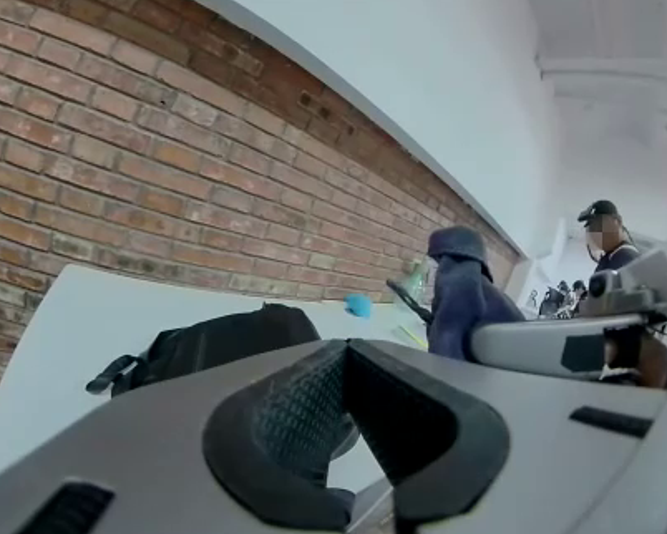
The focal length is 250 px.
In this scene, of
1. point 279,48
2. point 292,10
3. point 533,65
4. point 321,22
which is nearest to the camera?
point 292,10

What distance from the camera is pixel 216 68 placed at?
0.470m

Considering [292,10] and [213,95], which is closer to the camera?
[292,10]

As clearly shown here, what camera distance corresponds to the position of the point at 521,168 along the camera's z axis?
1452mm

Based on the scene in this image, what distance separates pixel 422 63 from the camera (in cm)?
63.9

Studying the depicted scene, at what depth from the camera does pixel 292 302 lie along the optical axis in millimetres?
890

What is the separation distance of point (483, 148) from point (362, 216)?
76.1cm

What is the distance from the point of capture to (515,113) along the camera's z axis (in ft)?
3.824

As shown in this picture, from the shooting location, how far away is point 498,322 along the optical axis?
132 millimetres

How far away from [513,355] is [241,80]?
0.742 m

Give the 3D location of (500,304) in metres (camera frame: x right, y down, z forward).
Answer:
(0.100, 0.026, 0.136)

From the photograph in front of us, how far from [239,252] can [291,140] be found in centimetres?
36.7

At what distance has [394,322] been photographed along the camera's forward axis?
101.6 cm

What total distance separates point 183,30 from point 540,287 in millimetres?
4805

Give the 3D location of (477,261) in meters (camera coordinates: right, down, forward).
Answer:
(0.091, -0.001, 0.146)

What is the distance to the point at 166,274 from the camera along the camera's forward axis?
2.035 feet

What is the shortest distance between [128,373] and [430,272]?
123.6 centimetres

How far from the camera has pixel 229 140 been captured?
57.2 cm

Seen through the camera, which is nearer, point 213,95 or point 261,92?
point 213,95

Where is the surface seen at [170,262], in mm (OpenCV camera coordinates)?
(-439, 1, 615)

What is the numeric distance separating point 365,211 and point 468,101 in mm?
683

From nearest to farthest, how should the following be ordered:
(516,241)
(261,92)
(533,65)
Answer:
(261,92) → (533,65) → (516,241)

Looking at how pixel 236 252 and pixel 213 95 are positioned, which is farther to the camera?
pixel 236 252
